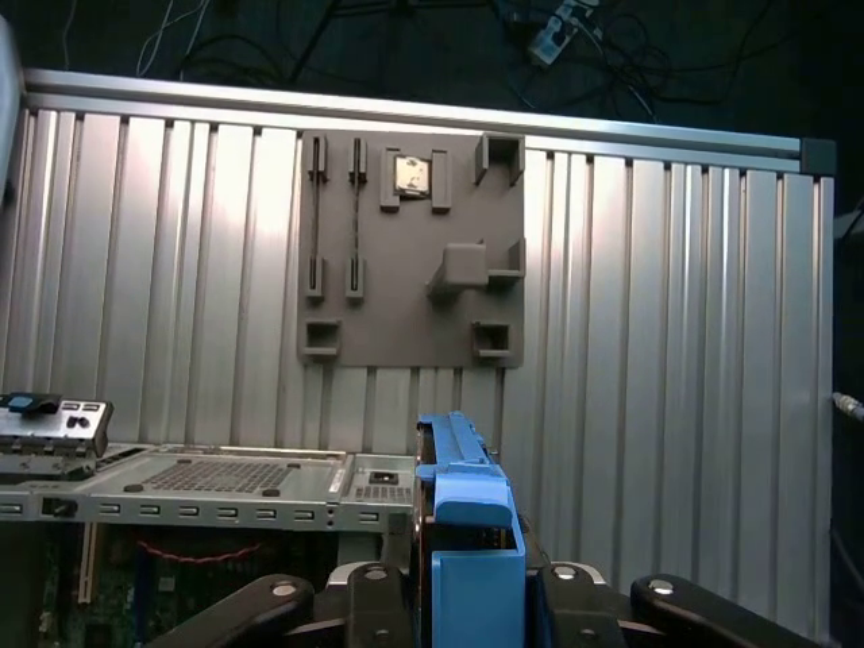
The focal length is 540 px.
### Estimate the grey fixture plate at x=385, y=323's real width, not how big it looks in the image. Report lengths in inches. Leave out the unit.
7.9

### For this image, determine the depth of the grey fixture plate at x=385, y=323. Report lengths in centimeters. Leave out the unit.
48.7

